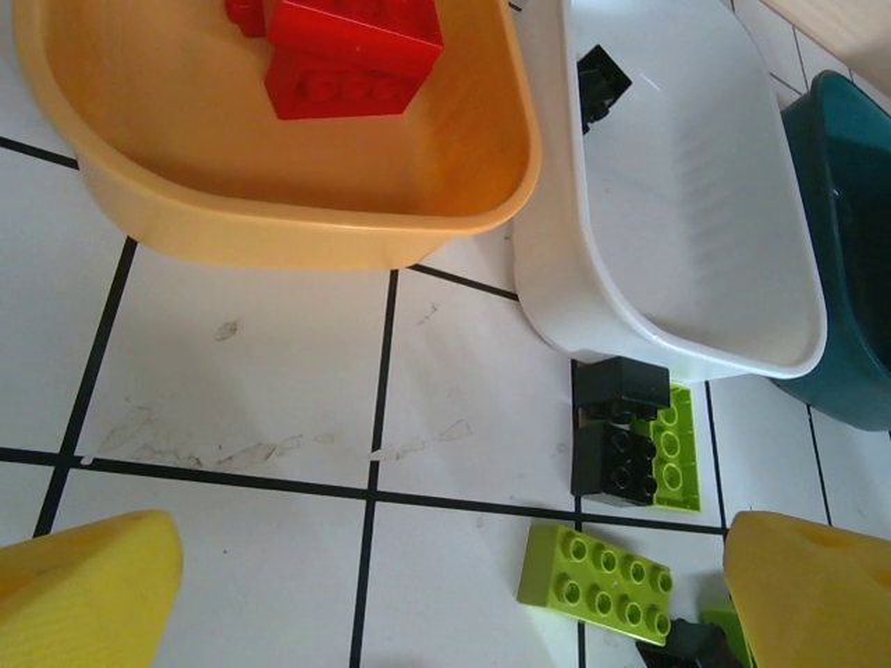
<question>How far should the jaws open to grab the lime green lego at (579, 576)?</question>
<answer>The lime green lego at (579, 576): about 0.030 m.</answer>
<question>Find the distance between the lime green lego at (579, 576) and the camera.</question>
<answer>The depth is 0.216 m.</answer>
